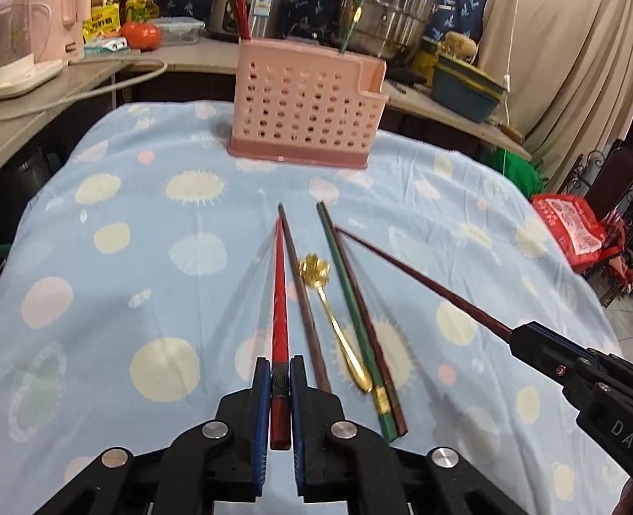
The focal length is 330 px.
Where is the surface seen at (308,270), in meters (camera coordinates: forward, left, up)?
(0.265, 0.006, -0.010)

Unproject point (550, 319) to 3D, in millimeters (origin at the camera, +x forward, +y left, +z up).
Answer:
(313, -281, -66)

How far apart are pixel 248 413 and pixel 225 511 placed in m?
0.112

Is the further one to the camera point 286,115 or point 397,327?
point 286,115

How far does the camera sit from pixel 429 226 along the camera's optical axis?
1.180 ft

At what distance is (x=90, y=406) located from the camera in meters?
0.149

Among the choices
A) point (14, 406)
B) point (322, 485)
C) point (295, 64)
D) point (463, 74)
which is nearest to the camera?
point (322, 485)

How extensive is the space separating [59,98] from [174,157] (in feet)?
0.704

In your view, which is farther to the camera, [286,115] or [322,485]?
[286,115]

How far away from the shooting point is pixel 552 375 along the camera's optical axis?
12.9 cm

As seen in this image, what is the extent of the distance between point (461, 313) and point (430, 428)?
12.3 cm

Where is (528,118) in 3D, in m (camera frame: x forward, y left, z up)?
(1.107, -0.927, 0.608)

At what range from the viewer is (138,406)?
0.161 meters

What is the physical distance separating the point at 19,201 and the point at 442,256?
66.4 cm

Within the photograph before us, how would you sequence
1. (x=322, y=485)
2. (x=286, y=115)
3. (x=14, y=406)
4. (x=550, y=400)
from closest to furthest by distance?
(x=322, y=485) < (x=14, y=406) < (x=550, y=400) < (x=286, y=115)

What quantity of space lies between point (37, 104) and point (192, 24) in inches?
21.83

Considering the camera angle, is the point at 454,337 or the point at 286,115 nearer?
the point at 454,337

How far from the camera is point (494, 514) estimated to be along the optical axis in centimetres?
4.3

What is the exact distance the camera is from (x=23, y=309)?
0.171m

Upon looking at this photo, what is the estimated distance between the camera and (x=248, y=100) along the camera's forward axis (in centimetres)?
34.6

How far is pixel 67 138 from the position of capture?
19.68 inches

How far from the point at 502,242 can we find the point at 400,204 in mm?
160

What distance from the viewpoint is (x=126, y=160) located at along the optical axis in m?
0.324
